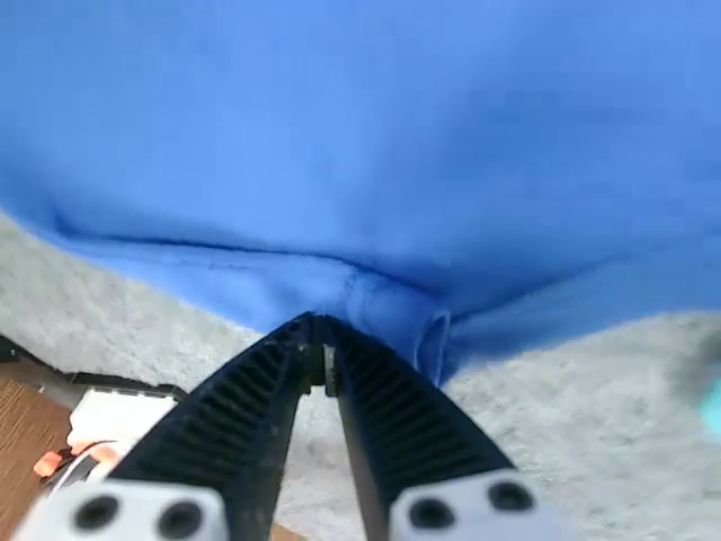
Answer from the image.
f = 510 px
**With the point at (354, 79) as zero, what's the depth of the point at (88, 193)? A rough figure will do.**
0.04 metres.

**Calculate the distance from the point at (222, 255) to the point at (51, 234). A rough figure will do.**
0.06 metres.

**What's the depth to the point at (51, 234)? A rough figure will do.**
0.17 metres.

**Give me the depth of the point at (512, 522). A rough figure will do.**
0.07 metres.

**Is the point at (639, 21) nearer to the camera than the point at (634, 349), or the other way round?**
The point at (639, 21).

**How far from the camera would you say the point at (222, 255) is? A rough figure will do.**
0.15 metres.

